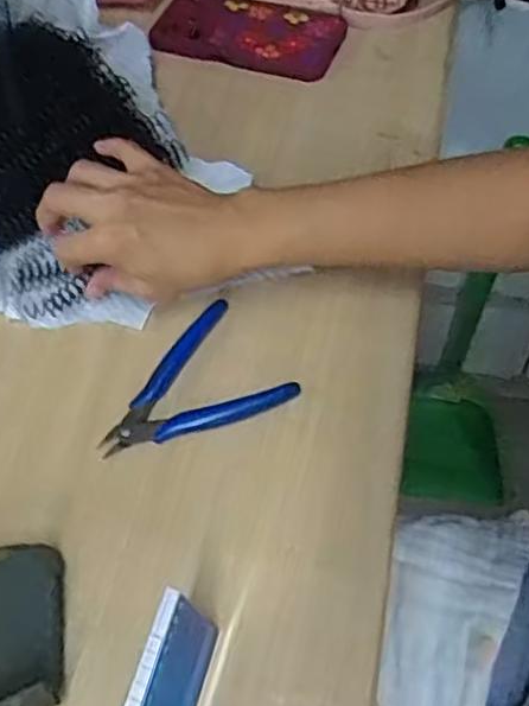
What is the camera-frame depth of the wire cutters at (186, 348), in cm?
45.5
